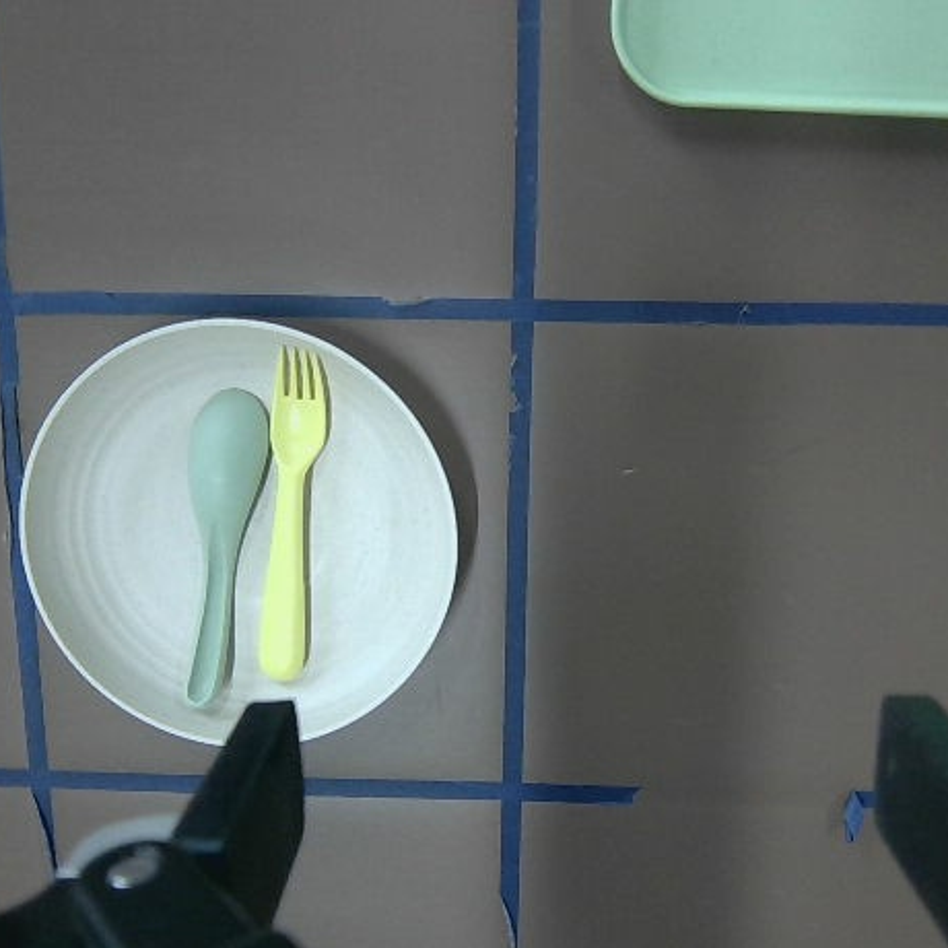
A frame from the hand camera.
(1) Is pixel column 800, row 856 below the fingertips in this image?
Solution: Yes
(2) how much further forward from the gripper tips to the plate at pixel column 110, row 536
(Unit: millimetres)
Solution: Around 287 millimetres
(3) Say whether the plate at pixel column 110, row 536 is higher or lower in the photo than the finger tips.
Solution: Higher
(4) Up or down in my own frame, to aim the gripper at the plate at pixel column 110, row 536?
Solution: Down
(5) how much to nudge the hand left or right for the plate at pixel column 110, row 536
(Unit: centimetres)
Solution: Left: 21 centimetres
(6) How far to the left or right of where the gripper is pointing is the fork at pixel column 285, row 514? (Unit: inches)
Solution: Left: 5 inches
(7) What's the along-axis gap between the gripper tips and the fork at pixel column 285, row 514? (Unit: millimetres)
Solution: Around 278 millimetres
